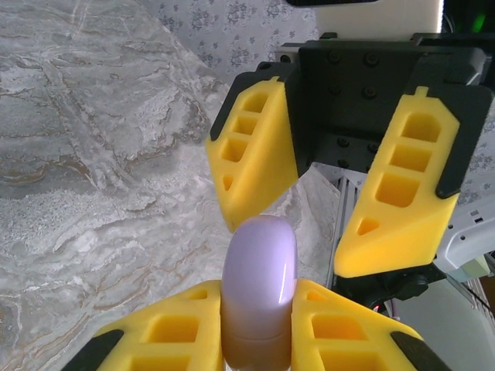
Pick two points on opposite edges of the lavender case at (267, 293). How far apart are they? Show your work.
Actual size ≈ 1.8 cm
Opposite edges: (221, 290), (293, 296)
Apparent size = √((293 − 221)² + (296 − 290)²) = 72 px
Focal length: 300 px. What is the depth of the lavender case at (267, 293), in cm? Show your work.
Depth = focal length × actual size / apparent size = 300 × 1.8 / 72 = 7.5 cm
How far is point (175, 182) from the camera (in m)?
0.39
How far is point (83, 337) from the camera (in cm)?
23.8
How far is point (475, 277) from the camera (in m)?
0.79
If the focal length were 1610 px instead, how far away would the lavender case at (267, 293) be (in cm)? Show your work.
Depth = focal length × actual size / apparent size = 1610 × 1.8 / 72 = 40.2 cm
